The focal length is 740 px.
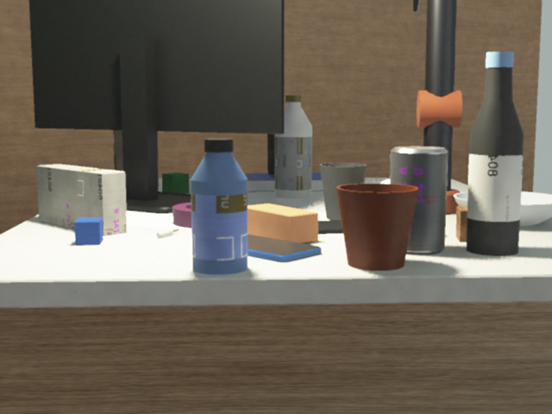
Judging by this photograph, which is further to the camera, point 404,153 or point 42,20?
point 42,20

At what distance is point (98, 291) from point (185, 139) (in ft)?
11.266

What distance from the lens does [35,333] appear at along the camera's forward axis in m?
3.219

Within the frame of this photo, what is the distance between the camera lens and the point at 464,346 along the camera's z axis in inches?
119.75

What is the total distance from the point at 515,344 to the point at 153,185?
2.264m

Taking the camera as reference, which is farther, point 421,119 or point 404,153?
point 421,119

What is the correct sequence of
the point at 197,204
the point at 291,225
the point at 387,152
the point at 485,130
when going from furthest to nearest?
the point at 387,152
the point at 291,225
the point at 485,130
the point at 197,204

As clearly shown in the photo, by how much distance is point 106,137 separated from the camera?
151.87 inches

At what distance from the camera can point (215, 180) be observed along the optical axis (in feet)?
2.431

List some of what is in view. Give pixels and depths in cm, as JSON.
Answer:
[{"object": "box", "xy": [82, 196], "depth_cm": 99.9}, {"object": "can", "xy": [430, 195], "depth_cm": 83.7}]

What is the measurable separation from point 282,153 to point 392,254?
607 millimetres

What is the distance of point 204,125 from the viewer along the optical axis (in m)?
1.192

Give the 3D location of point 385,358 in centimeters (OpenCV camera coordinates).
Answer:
(43.3, 59.7, 289.9)

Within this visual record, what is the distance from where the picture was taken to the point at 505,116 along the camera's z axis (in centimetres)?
82.9

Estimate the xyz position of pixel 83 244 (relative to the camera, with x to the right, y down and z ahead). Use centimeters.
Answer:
(-23.8, 4.6, 90.8)

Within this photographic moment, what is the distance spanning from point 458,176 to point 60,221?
15.424 ft

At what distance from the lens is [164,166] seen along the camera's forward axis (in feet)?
13.341

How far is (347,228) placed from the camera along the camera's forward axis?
0.778 meters
